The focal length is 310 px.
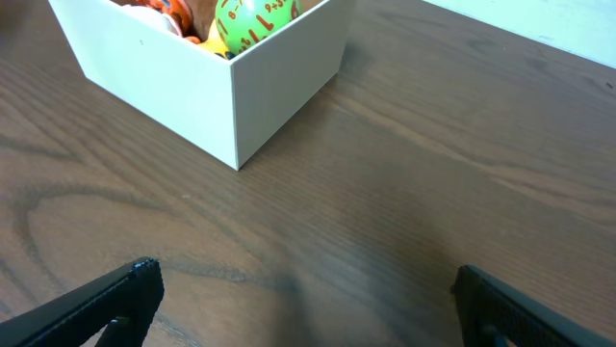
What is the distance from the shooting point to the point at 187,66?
199mm

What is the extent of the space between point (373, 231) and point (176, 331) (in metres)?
0.149

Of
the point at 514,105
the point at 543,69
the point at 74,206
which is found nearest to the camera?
the point at 74,206

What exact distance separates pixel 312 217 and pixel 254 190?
0.051m

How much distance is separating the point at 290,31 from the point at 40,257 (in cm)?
22.0

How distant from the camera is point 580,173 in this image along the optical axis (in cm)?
31.5

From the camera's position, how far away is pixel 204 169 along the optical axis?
0.835 feet

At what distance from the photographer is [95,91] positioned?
291 mm

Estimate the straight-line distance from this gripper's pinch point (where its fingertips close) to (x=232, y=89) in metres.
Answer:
0.136

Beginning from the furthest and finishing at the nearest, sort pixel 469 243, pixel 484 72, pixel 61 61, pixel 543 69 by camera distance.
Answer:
pixel 543 69 > pixel 484 72 > pixel 61 61 > pixel 469 243

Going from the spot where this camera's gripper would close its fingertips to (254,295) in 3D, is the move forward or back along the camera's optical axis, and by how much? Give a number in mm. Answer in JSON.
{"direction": "forward", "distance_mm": 106}

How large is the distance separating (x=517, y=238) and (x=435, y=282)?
3.61 inches

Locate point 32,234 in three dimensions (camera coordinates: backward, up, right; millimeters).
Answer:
(-204, -41, -180)

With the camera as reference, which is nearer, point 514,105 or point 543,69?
point 514,105

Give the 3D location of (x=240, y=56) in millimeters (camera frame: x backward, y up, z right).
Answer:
(-183, 68, -38)

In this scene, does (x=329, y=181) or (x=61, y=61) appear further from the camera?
(x=61, y=61)

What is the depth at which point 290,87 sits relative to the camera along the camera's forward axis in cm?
26.6

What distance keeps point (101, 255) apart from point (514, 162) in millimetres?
365

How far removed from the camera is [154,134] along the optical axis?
269 millimetres

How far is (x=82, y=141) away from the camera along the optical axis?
254 mm

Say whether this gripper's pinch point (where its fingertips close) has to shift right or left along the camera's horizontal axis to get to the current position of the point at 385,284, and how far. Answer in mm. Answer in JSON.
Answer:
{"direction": "right", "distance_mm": 56}

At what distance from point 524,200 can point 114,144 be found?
14.24 inches

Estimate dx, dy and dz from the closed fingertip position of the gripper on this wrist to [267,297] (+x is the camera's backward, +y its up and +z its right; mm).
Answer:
(-106, -46, -24)

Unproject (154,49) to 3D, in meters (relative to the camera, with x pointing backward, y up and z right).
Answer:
(-0.206, 0.081, -0.100)

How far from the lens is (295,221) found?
0.237m

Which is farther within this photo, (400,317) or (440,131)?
(440,131)

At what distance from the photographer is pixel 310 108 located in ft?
1.040
